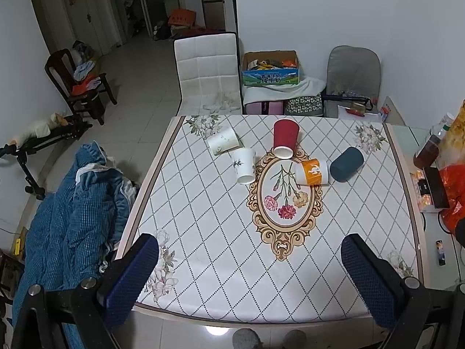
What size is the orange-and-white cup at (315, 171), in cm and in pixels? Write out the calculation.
Actual size ≈ 9.4 cm
Opposite edges: (295, 173), (328, 171)
Size in pixels = √((328 - 295)² + (173 - 171)²) = 33 px
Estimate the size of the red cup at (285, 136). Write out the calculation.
Actual size ≈ 13.5 cm
Opposite edges: (284, 159), (287, 118)
Size in pixels = √((287 - 284)² + (159 - 118)²) = 41 px
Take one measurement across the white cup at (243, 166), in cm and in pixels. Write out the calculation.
Actual size ≈ 10.7 cm
Opposite edges: (243, 147), (243, 183)
Size in pixels = 183 - 147 = 36 px
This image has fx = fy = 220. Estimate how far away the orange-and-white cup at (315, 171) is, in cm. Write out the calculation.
Distance = focal length · actual size / size in pixels = 220 · 9.4 / 33 = 62.7 cm
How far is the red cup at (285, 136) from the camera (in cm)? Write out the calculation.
Distance = focal length · actual size / size in pixels = 220 · 13.5 / 41 = 72.4 cm
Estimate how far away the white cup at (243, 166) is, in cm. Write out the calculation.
Distance = focal length · actual size / size in pixels = 220 · 10.7 / 36 = 65.4 cm
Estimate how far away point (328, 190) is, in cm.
64.8
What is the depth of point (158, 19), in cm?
343.8
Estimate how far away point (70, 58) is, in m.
1.770
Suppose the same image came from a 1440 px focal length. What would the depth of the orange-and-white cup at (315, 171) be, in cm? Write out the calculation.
Distance = focal length · actual size / size in pixels = 1440 · 9.4 / 33 = 410.2 cm
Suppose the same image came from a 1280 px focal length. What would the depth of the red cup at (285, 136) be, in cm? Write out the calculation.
Distance = focal length · actual size / size in pixels = 1280 · 13.5 / 41 = 421.5 cm
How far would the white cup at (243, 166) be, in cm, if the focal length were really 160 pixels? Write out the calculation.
Distance = focal length · actual size / size in pixels = 160 · 10.7 / 36 = 47.6 cm
